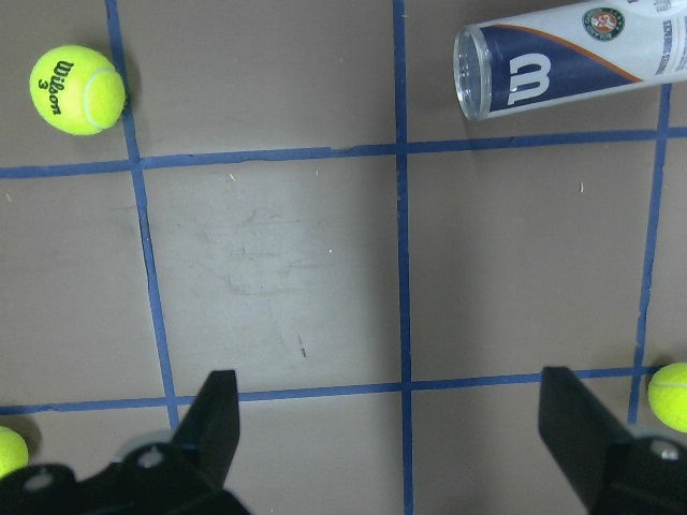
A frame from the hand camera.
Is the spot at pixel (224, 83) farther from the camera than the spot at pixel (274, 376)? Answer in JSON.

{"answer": false}

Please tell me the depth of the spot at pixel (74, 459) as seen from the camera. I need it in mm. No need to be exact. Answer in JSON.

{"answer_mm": 529}

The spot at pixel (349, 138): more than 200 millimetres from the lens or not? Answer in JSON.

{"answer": true}

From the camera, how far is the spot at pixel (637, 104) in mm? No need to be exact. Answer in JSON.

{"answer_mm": 454}

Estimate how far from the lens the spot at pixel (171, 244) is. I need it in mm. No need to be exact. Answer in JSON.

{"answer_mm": 473}

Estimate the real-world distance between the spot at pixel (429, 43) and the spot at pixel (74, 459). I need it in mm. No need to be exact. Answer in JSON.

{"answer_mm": 547}

